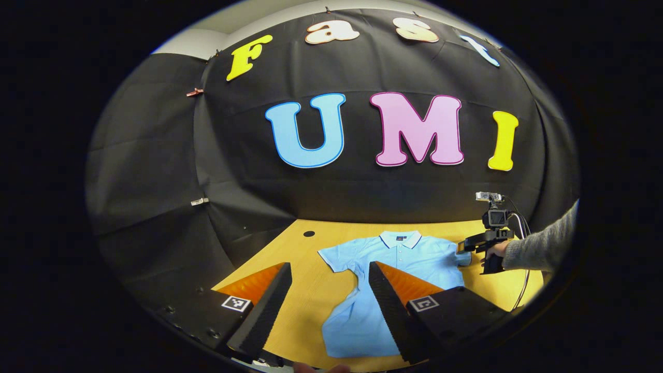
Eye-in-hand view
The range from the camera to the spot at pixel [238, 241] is 0.786m.
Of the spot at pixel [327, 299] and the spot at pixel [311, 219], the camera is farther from the spot at pixel [311, 219].
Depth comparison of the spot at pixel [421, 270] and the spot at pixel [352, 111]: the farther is the spot at pixel [352, 111].
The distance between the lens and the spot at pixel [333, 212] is 0.789m.
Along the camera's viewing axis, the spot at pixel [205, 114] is 0.618m out.
